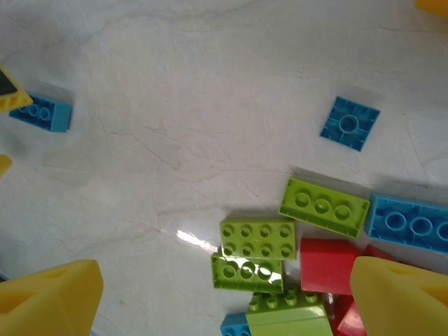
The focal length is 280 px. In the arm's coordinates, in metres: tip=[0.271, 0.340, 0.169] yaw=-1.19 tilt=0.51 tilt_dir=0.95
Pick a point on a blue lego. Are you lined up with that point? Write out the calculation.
Blue lego: at (351, 120)
Where the gripper would land: (274, 202)
Gap right in the picture ≈ 0.057 m
Gap up in the picture ≈ 0.065 m
Picture right, in the arm's axes = (cos(yaw), sin(yaw)) = (cos(-1.19), sin(-1.19)) = (0.372, -0.928)
Picture up, in the arm's axes = (-sin(yaw), cos(yaw)) = (0.928, 0.372)
Move = gap right * picture right + gap up * picture up = 0.057 * (0.372, -0.928) + 0.065 * (0.928, 0.372) = (0.082, -0.029) m
Goal = tip + move = (0.271, 0.340) + (0.082, -0.029) = (0.353, 0.311) m
Distance to move = sqrt(0.082^2 + (-0.029)^2) = 0.087 m
Lined up (within 0.02 m)? 0.087 >= 0.02, so no
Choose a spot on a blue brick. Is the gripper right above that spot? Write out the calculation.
Blue brick: at (417, 224)
Where the gripper would land: (274, 202)
Gap right in the picture ≈ 0.103 m
Gap up in the picture ≈ -0.010 m
Picture right, in the arm's axes = (cos(yaw), sin(yaw)) = (cos(-1.19), sin(-1.19)) = (0.372, -0.928)
Picture up, in the arm's axes = (-sin(yaw), cos(yaw)) = (0.928, 0.372)
Move = gap right * picture right + gap up * picture up = 0.103 * (0.372, -0.928) + (-0.010) * (0.928, 0.372) = (0.029, -0.099) m
Goal = tip + move = (0.271, 0.340) + (0.029, -0.099) = (0.300, 0.241) m
Distance to move = sqrt(0.029^2 + (-0.099)^2) = 0.103 m
Lined up (within 0.02 m)? 0.103 >= 0.02, so no
